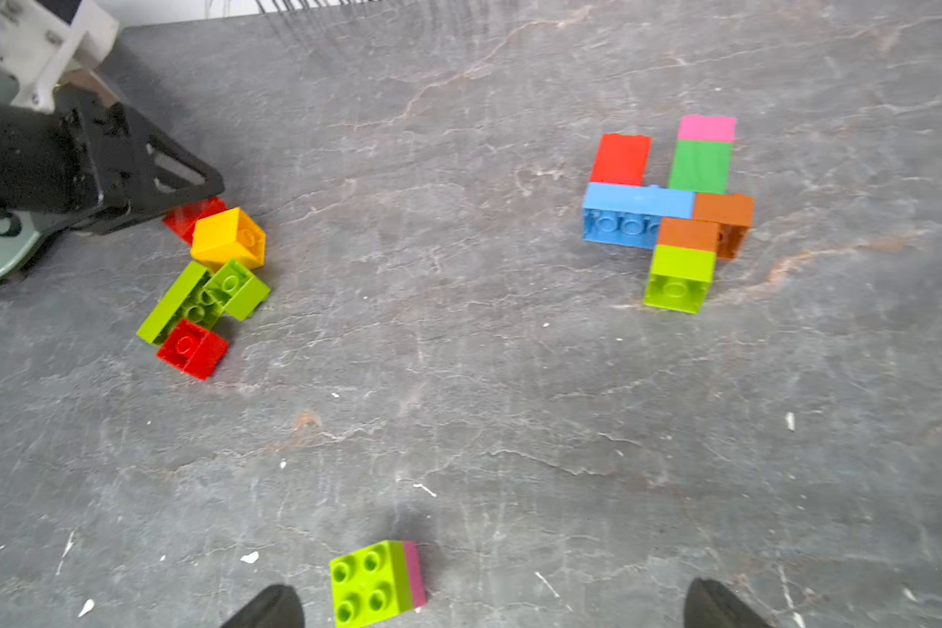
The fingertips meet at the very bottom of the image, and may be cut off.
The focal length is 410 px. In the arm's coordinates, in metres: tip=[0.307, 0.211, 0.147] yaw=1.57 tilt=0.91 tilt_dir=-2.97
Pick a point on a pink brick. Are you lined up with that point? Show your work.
Pink brick: at (699, 127)
Spot straight below the gripper: (551, 586)
Error right in the picture ≈ 0.112 m
Error up in the picture ≈ 0.247 m
Picture right, in the arm's axes = (cos(yaw), sin(yaw)) = (cos(1.57), sin(1.57)) = (0.001, 1.000)
Picture up, in the arm's axes = (-sin(yaw), cos(yaw)) = (-1.000, 0.001)
Move = error right · picture right + error up · picture up = 0.112 · (0.001, 1.000) + 0.247 · (-1.000, 0.001) = (-0.247, 0.112) m
Goal = tip + move = (0.307, 0.211) + (-0.247, 0.112) = (0.060, 0.323) m
Distance to move = √((-0.247)² + 0.112²) = 0.271 m
Lined up (within 0.02 m)? 0.271 ≥ 0.02, so no
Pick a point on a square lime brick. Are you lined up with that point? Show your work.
Square lime brick: at (683, 267)
Spot straight below the gripper: (551, 586)
Error right in the picture ≈ 0.085 m
Error up in the picture ≈ 0.150 m
Picture right, in the arm's axes = (cos(yaw), sin(yaw)) = (cos(1.57), sin(1.57)) = (0.001, 1.000)
Picture up, in the arm's axes = (-sin(yaw), cos(yaw)) = (-1.000, 0.001)
Move = error right · picture right + error up · picture up = 0.085 · (0.001, 1.000) + 0.150 · (-1.000, 0.001) = (-0.150, 0.085) m
Goal = tip + move = (0.307, 0.211) + (-0.150, 0.085) = (0.157, 0.296) m
Distance to move = √((-0.150)² + 0.085²) = 0.172 m
Lined up (within 0.02 m)? 0.172 ≥ 0.02, so no
